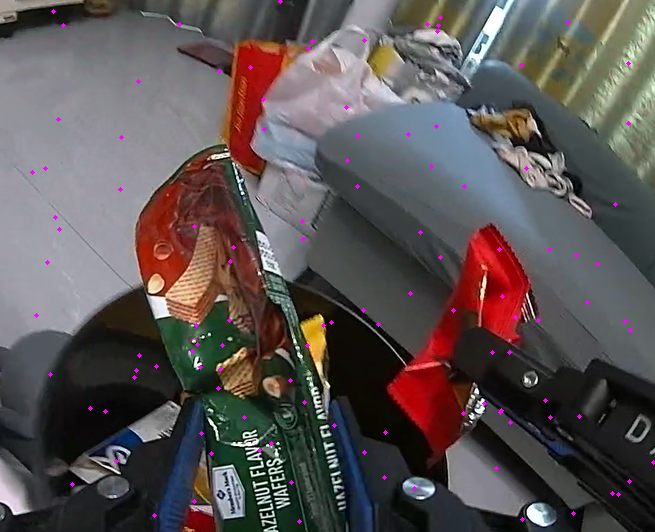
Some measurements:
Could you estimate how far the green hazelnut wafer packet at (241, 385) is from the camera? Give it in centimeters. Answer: 11cm or so.
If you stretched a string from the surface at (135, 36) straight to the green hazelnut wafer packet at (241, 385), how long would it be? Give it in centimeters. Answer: It's about 218cm.
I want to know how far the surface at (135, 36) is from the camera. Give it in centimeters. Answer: It's roughly 170cm from the lens.
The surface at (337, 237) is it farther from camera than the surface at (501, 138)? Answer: no
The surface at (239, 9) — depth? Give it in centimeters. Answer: 187cm, roughly.
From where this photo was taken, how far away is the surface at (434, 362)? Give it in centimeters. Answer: Estimated at 13cm.
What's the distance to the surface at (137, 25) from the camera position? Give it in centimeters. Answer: About 184cm from the camera.
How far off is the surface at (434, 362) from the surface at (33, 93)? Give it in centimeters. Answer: 145cm or so.
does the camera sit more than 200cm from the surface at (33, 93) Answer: no
